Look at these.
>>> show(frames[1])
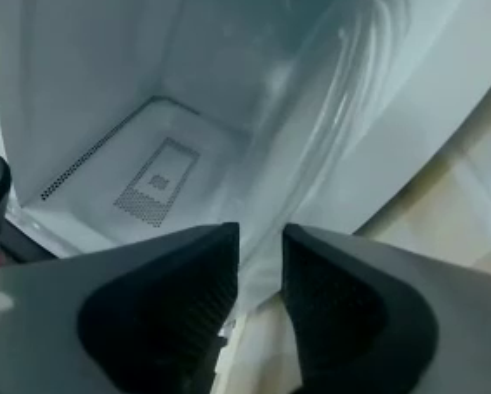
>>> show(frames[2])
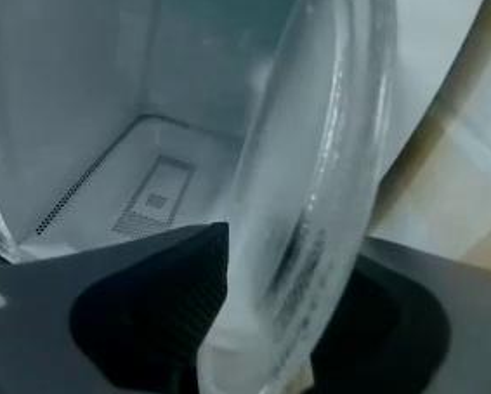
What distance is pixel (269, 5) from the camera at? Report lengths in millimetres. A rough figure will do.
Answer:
246 millimetres
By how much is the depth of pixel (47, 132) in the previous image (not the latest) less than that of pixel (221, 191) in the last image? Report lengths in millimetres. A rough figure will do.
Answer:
143 millimetres
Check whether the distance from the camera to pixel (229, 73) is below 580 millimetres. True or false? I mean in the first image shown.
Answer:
True
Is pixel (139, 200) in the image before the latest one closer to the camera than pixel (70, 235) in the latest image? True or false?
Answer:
False
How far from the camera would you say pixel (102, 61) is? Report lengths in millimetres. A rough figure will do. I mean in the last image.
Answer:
245 millimetres
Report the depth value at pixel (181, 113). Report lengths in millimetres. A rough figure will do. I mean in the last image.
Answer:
371 millimetres
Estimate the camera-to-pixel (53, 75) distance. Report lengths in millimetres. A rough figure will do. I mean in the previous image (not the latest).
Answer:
166 millimetres
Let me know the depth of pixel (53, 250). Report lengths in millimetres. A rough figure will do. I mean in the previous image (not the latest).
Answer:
208 millimetres
